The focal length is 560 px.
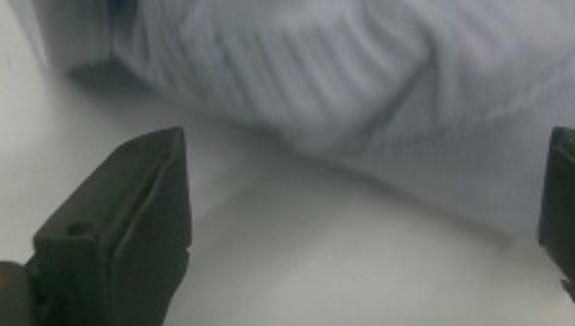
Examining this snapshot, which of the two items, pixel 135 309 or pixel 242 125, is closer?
pixel 135 309

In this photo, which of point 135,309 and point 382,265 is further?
point 382,265

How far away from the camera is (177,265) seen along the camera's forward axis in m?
0.091

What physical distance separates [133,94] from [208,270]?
4.8 cm

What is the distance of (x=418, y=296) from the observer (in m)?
0.141

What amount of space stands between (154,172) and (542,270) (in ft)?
0.382

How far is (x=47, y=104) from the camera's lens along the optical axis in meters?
0.135

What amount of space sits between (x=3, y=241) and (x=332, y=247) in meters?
0.073

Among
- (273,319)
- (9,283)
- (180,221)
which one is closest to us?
(9,283)

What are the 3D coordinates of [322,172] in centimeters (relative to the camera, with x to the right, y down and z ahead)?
(0.9, 0.2, 14.7)

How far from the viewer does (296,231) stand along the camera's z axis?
0.456 ft

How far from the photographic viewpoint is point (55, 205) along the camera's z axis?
12.7 centimetres

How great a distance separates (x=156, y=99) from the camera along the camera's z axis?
0.143 metres

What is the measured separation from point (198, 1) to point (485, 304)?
4.18 inches

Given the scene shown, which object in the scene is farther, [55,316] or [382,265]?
[382,265]

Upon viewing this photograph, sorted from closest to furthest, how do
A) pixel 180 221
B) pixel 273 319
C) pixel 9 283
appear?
1. pixel 9 283
2. pixel 180 221
3. pixel 273 319

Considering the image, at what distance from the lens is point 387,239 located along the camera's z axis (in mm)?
145

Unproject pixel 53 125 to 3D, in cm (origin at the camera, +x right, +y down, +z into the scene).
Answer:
(-5.5, -0.9, 13.4)

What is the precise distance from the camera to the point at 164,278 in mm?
85

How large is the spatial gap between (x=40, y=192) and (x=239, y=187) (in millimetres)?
45

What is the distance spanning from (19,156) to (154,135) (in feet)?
0.160

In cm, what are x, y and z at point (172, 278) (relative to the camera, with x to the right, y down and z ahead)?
(-1.8, 1.8, 8.8)

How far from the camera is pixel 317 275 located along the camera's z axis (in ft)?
0.447
